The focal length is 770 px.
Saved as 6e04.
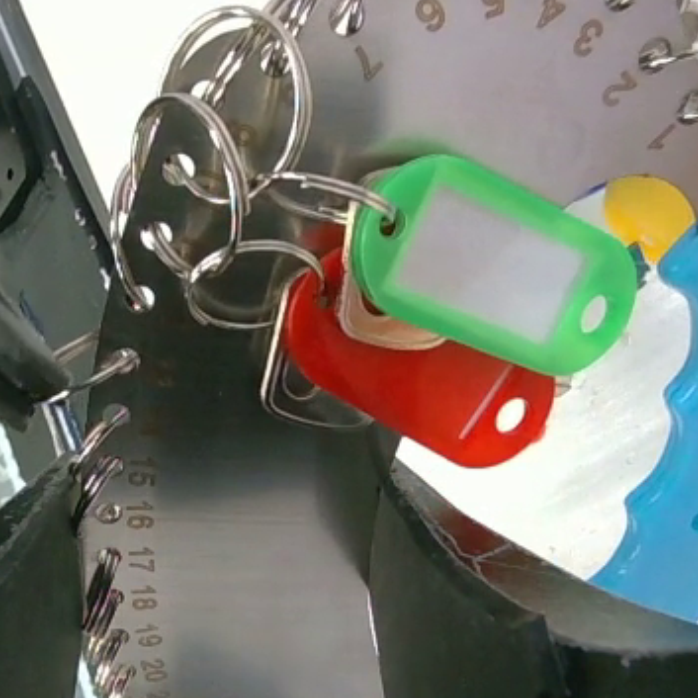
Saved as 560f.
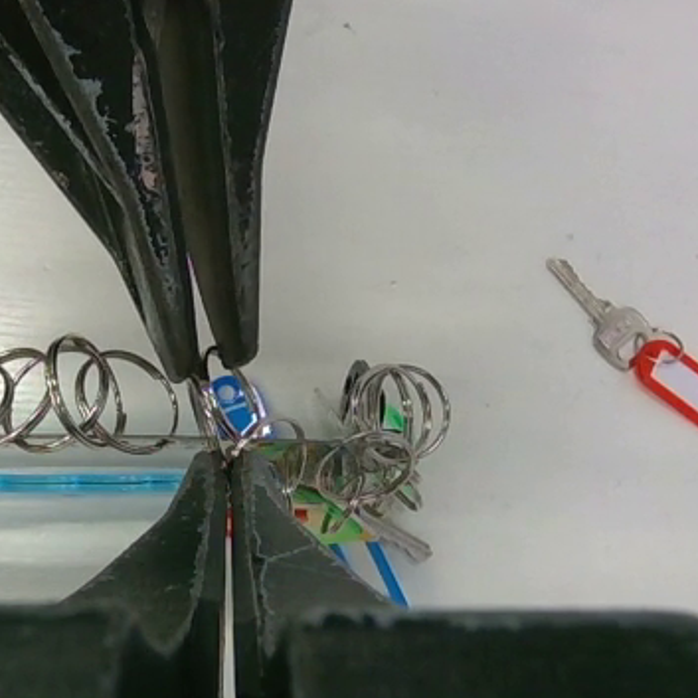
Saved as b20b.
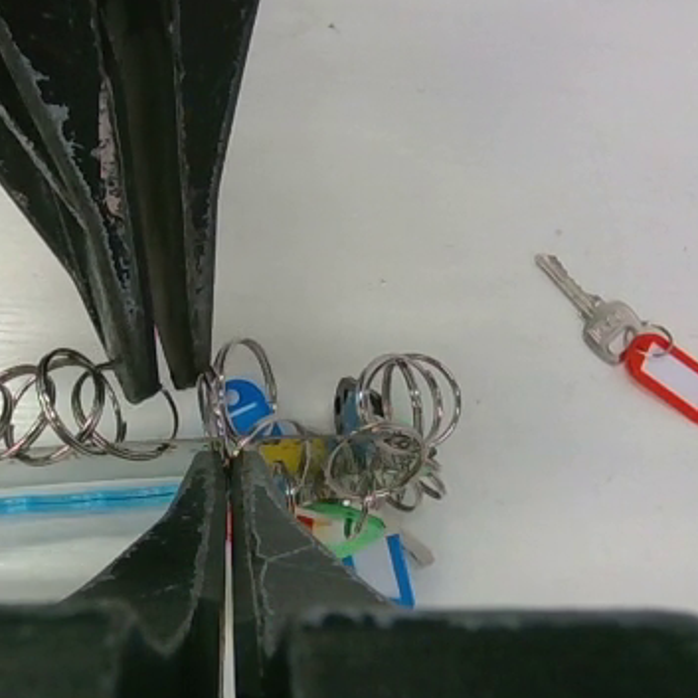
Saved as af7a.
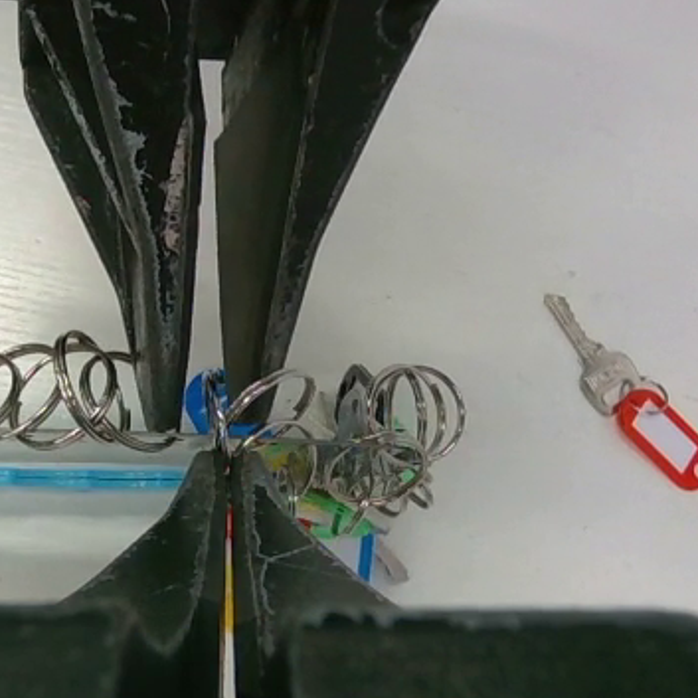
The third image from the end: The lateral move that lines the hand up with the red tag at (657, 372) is 166 mm to the right.
